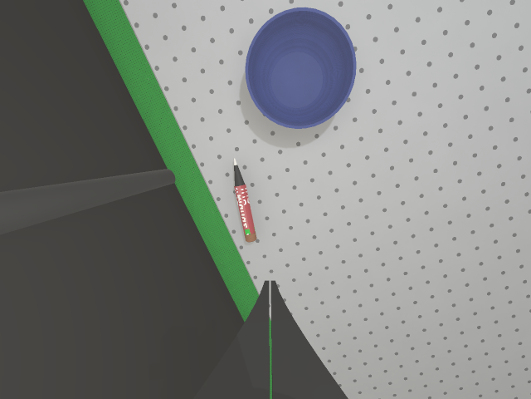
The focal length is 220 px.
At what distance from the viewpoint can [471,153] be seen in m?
0.281

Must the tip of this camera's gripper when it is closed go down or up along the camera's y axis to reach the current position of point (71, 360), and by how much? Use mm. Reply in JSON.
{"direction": "down", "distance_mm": 219}

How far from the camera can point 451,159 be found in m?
0.283

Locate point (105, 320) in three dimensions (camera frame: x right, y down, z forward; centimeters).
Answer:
(-33.4, 25.2, 46.5)

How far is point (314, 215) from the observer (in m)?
0.301

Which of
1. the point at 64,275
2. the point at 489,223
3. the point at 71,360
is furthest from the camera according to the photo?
the point at 64,275

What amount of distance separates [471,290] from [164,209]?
85.9 centimetres

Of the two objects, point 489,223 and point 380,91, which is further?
point 489,223

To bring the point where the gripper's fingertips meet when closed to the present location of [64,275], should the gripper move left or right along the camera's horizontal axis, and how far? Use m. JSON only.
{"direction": "left", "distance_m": 0.385}

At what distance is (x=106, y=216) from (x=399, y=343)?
2.224 ft

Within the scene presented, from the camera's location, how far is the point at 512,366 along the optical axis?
34.1 cm

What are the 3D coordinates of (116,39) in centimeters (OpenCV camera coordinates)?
(-60.0, -64.4, 89.7)

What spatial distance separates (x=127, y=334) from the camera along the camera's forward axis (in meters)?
0.501

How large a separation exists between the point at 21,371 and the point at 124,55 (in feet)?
3.424

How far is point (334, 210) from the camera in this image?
299 millimetres

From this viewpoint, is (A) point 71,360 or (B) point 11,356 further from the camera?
(A) point 71,360

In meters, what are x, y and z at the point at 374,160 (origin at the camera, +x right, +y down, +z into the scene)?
(0.140, -0.050, 0.285)

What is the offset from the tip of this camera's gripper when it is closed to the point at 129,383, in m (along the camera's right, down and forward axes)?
(-0.284, 0.324, 0.317)

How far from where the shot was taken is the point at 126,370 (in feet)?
1.533

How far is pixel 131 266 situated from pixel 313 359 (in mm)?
638

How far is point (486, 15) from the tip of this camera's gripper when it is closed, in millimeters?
377

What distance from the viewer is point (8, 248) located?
14.18 inches

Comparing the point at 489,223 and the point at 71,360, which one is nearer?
the point at 489,223

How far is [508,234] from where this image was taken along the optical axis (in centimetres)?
30.0

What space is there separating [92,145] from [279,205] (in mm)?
617

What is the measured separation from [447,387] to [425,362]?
2.41 inches

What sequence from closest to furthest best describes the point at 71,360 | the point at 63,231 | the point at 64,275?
the point at 71,360 → the point at 64,275 → the point at 63,231
